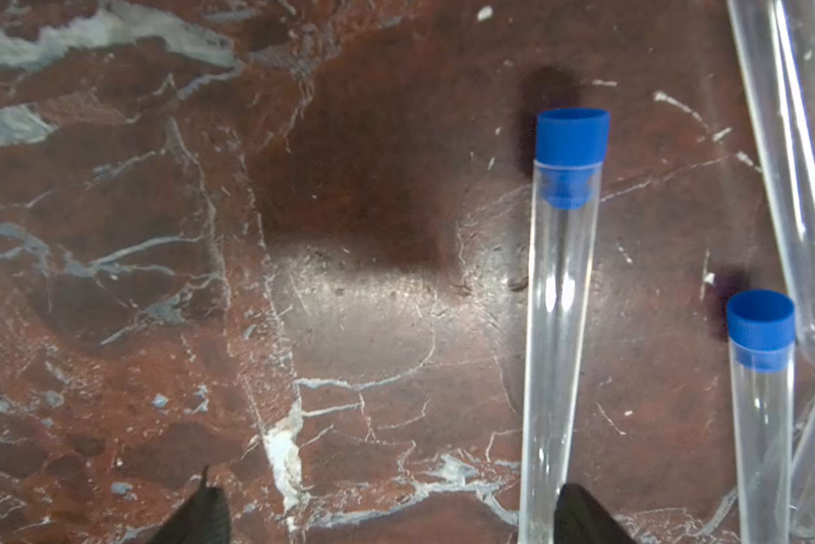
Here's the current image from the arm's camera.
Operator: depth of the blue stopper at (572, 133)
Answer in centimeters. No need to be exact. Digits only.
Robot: 10
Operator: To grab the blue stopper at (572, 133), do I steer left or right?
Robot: right
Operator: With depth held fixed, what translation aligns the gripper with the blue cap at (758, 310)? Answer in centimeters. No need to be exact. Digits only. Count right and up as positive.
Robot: 11, 2
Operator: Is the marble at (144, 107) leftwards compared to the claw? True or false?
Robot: True
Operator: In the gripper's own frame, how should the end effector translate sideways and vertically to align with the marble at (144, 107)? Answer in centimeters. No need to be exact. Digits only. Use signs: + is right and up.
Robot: -5, 7
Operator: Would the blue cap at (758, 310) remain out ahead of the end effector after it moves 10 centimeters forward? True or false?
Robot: False
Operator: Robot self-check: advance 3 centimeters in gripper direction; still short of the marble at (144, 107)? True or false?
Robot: True
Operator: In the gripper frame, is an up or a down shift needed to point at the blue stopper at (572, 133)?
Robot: up
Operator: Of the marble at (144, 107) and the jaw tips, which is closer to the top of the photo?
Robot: The marble at (144, 107)
